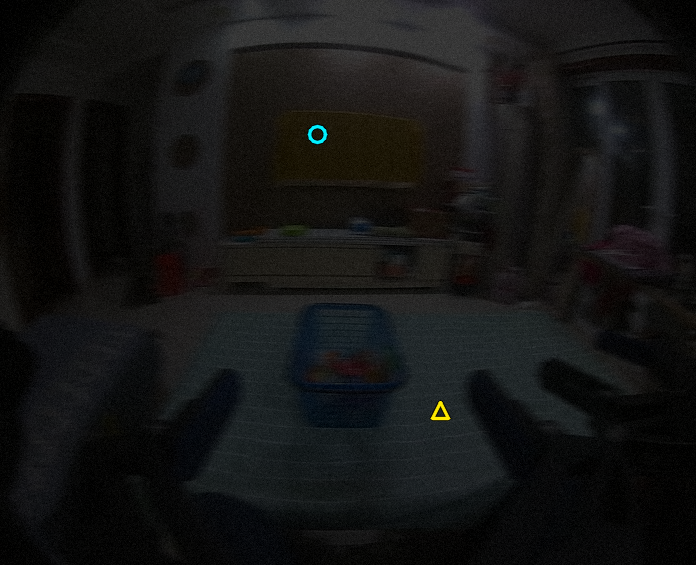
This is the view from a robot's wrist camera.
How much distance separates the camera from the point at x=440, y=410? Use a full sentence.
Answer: Seen from the camera, the point at x=440, y=410 lies at a depth of 18.4 inches.
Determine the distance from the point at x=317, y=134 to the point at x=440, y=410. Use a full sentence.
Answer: The point at x=317, y=134 and the point at x=440, y=410 are 77.9 inches apart.
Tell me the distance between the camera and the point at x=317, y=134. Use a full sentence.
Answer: The estimated depth of the point at x=317, y=134 from the camera is 69.3 inches.
